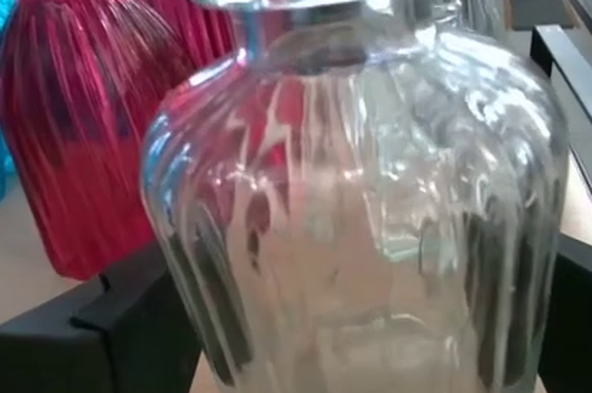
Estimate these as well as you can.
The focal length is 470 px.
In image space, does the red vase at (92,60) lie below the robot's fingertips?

nope

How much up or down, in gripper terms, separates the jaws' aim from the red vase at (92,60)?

up: 0.036 meters

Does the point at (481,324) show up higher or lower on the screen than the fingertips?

lower

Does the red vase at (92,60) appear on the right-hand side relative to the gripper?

nope

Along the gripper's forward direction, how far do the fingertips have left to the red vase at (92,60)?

0.029 meters

